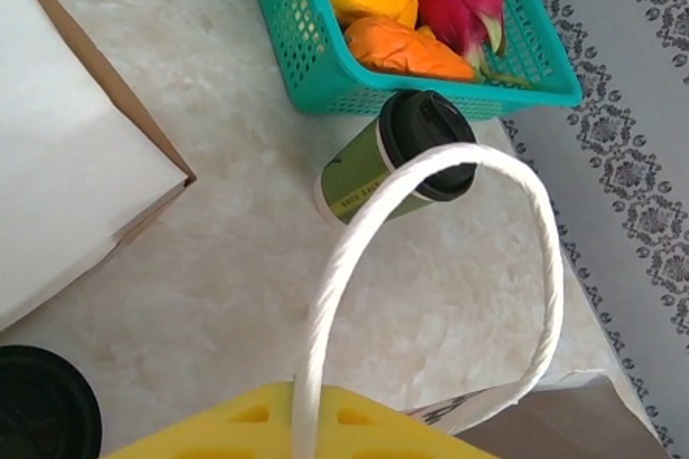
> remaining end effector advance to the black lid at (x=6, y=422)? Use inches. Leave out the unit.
6.0
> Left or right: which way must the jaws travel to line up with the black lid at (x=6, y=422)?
left
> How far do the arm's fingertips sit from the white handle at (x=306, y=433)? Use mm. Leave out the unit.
20
